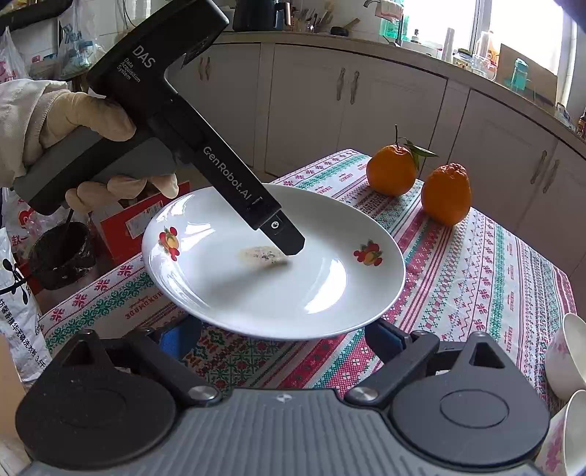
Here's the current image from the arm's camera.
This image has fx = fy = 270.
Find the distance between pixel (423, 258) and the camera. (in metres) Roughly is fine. about 0.30 metres
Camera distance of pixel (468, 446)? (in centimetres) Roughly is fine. about 3 centimetres
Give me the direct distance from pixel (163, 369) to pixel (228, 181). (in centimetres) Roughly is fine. about 9 centimetres
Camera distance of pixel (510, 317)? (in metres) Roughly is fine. about 0.24 metres
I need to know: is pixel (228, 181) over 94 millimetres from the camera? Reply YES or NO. YES
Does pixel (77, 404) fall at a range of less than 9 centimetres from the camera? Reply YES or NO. YES
